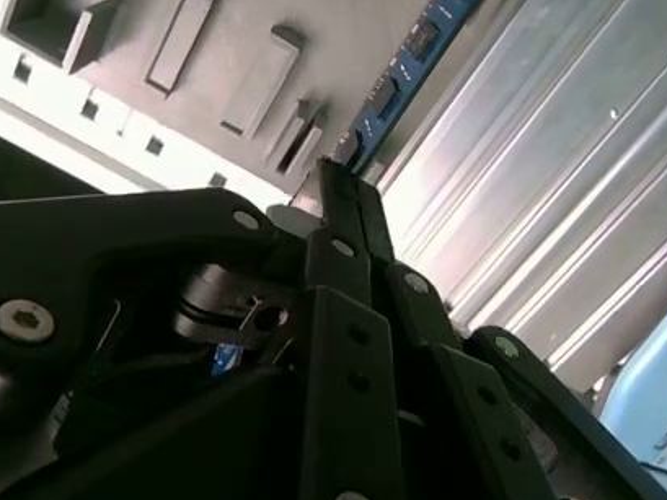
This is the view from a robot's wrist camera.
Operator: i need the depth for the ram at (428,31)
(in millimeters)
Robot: 164 millimeters
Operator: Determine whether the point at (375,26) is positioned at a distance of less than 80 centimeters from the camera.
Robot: yes
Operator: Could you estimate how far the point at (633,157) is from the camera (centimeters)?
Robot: 35.4 centimeters
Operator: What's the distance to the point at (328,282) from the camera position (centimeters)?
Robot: 11.2 centimeters
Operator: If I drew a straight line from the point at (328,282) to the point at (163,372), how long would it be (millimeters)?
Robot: 31 millimeters
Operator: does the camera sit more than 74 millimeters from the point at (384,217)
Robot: yes
